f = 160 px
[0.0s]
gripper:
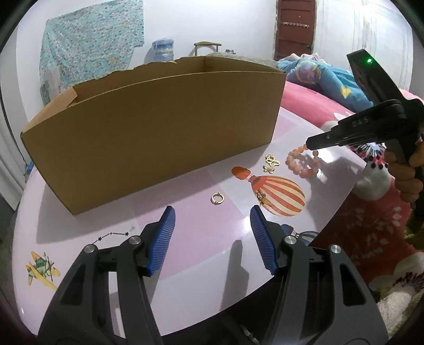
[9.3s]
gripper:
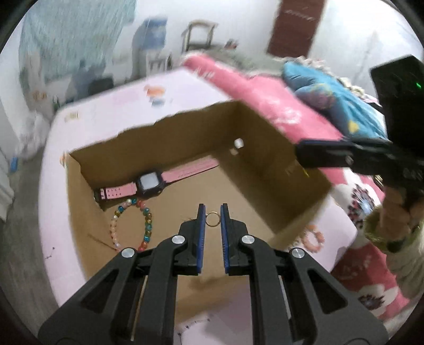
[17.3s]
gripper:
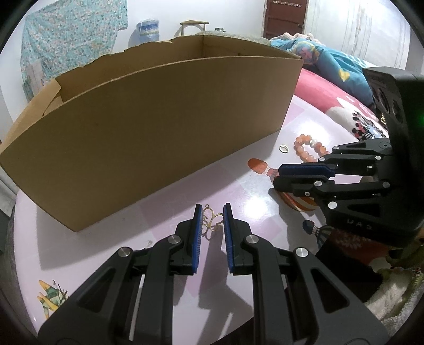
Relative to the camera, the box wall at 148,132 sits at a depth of 10.0 cm.
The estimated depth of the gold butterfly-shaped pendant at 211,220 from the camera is 13.8 cm.
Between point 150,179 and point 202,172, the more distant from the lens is point 202,172.
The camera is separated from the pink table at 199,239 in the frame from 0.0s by 13.4 cm.
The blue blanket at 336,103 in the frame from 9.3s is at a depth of 45.8 cm.
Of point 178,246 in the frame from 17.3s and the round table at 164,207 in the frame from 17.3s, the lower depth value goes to point 178,246 in the frame from 17.3s.
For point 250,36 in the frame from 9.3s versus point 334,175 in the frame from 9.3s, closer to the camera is point 334,175 in the frame from 9.3s.
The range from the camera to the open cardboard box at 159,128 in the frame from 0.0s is 13.5 cm.
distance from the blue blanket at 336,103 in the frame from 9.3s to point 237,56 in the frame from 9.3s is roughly 47.3 cm
